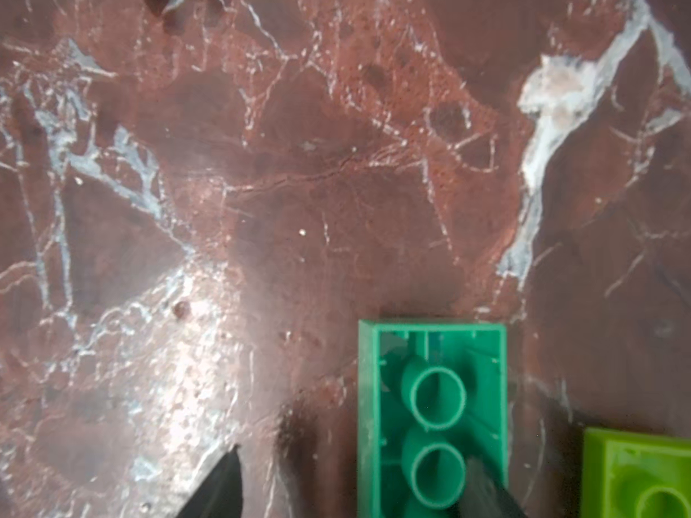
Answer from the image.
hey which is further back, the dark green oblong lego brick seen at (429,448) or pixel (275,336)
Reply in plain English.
Pixel (275,336), I'd say.
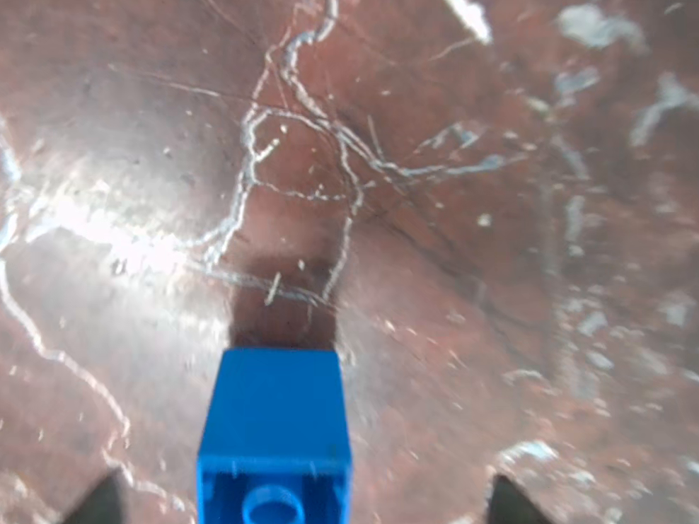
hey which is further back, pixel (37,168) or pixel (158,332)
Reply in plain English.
Pixel (158,332), I'd say.
